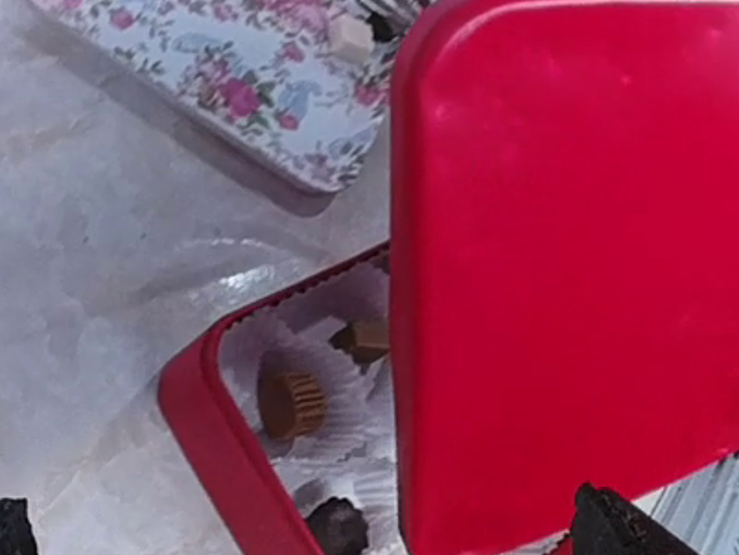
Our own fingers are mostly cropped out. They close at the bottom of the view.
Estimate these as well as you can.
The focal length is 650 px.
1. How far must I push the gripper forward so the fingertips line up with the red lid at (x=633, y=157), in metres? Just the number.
0.068
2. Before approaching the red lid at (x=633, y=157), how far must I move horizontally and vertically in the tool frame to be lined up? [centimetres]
right by 7.8; up by 3.8
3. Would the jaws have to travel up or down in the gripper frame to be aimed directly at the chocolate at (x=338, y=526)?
down
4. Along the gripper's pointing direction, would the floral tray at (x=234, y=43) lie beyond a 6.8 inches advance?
yes
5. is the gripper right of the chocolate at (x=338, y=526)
no
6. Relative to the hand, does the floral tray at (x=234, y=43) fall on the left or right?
left
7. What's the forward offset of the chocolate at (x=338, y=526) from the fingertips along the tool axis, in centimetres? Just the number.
10.1
